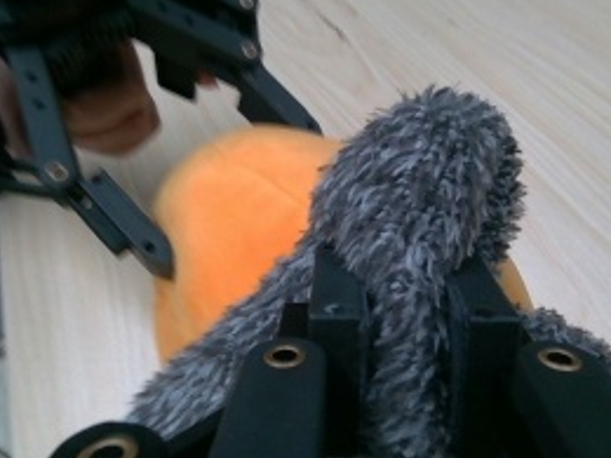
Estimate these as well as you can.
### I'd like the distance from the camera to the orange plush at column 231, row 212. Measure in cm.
Depth: 13.5 centimetres.

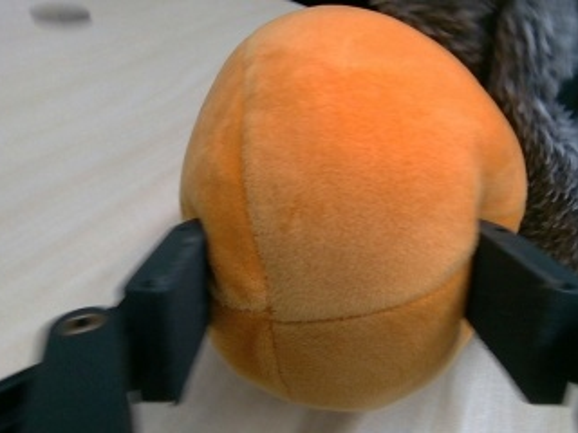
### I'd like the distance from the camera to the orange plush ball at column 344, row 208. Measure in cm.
Depth: 7.8 centimetres.

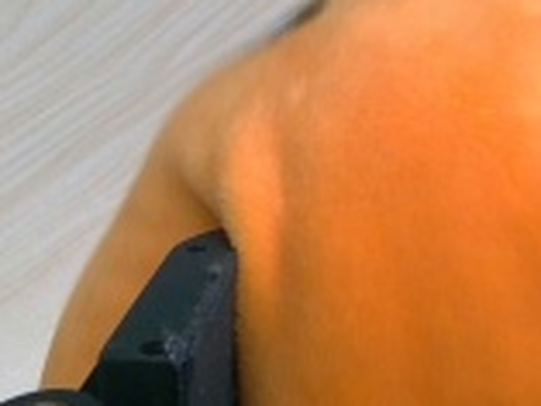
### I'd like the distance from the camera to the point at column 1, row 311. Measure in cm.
Depth: 22.1 centimetres.

